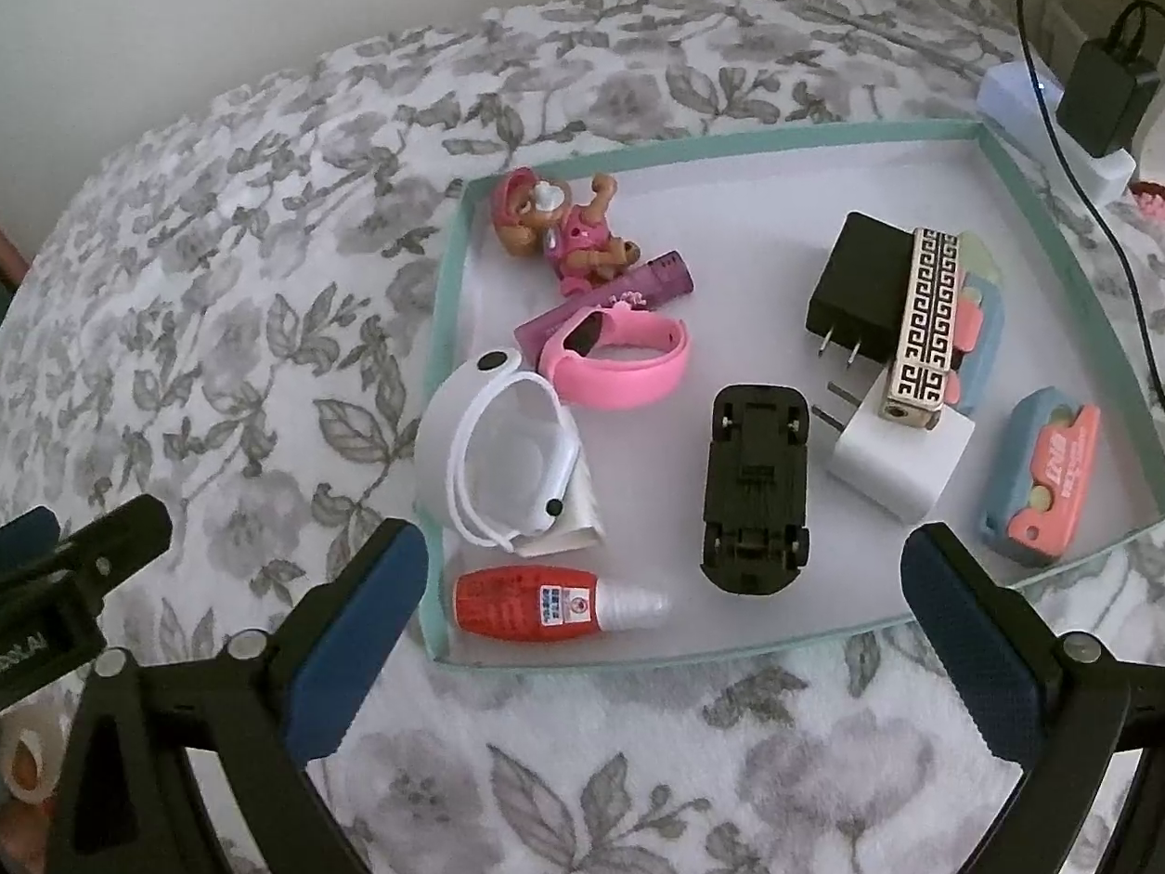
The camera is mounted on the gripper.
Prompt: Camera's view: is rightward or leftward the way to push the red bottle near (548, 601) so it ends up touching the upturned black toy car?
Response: Rightward.

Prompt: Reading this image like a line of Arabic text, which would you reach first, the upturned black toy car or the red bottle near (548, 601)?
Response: The upturned black toy car.

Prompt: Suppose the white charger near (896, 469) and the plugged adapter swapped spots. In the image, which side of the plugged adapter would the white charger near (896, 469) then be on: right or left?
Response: Right.

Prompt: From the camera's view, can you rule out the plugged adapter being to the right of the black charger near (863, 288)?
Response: No.

